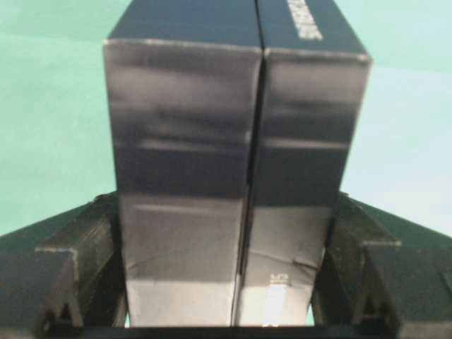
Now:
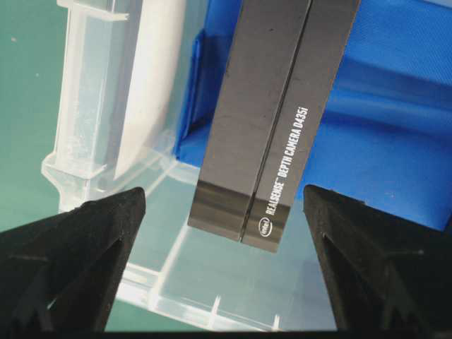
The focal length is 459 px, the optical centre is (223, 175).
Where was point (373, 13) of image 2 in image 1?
out of view
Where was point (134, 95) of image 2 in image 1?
out of view
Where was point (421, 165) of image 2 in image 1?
out of view
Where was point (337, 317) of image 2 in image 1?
on the gripper
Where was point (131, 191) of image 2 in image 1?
on the gripper
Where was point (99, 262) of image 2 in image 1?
on the gripper
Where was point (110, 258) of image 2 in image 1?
on the gripper
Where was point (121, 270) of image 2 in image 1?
on the gripper
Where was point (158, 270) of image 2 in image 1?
out of view
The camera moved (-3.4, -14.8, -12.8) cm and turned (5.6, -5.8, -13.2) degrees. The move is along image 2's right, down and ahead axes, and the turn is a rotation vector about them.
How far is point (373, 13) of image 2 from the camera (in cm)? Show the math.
In image 1: out of view, so can't triangulate
Depth ≈ 28.1 cm
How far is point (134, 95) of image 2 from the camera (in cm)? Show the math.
In image 1: out of view, so can't triangulate
Depth ≈ 22.4 cm
